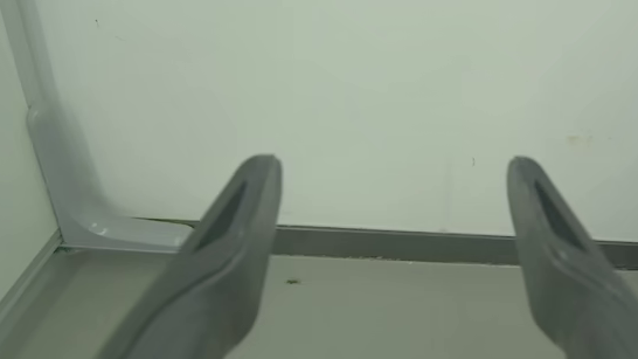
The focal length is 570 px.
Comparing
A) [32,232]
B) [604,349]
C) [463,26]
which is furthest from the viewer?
[32,232]

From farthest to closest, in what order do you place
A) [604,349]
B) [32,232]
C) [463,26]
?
[32,232], [463,26], [604,349]

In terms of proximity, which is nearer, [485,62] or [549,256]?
[549,256]

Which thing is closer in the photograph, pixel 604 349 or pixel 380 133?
pixel 604 349

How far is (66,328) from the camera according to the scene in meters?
0.709

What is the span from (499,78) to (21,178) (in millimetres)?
546

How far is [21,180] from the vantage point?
66.2 cm

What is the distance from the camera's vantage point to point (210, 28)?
0.630 metres

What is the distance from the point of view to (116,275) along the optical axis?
77.9 centimetres

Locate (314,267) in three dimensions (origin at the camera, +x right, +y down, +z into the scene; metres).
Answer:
(-0.002, 0.120, 0.785)

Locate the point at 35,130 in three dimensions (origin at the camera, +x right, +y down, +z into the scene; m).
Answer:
(-0.313, -0.056, 0.664)

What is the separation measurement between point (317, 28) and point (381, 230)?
295 millimetres

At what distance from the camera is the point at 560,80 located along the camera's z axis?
61.3 centimetres

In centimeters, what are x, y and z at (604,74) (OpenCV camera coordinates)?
(32.5, -12.0, 60.2)

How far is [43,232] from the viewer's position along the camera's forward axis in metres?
0.715

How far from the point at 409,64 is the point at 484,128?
123 mm

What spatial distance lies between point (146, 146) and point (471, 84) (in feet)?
1.330

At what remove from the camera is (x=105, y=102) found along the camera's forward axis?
27.45 inches

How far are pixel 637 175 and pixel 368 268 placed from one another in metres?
0.372

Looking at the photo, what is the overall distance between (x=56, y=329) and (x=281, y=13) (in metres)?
0.456

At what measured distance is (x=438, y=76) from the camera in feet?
2.066

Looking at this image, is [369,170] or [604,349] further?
[369,170]

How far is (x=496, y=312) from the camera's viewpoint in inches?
27.99
